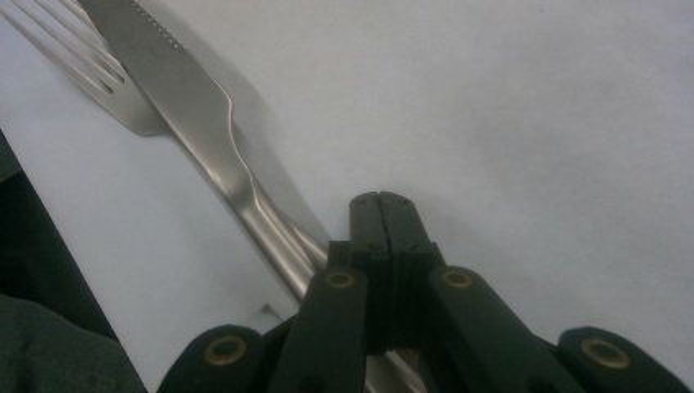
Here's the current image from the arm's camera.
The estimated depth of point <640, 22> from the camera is 116 millimetres.
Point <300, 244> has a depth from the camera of 92 millimetres.
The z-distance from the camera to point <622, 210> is 105 millimetres.
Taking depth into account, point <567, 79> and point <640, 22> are 31 millimetres apart.
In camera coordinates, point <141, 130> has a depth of 129 millimetres.
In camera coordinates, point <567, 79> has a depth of 115 millimetres.
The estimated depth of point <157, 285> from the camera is 118 millimetres.
